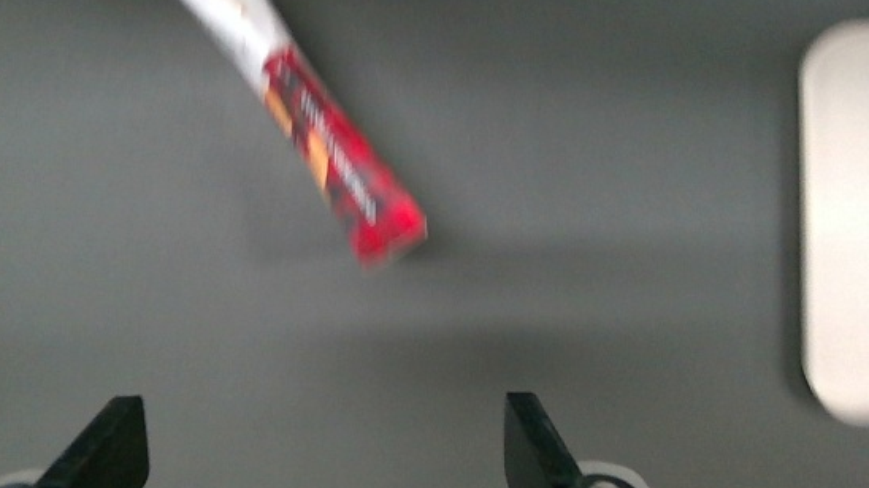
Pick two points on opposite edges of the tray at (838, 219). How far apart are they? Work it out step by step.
Actual span ≈ 26.8 cm
Opposite edges: (833, 27), (833, 415)
Apparent span = 415 - 27 = 388 px
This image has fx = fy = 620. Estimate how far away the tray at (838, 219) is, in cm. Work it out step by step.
Depth = focal length × actual span / apparent span = 620 × 26.8 / 388 = 42.8 cm
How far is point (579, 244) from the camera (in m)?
0.425
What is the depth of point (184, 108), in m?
0.422
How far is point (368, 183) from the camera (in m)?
0.345
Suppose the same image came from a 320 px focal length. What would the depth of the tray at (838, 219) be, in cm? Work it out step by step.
Depth = focal length × actual span / apparent span = 320 × 26.8 / 388 = 22.1 cm
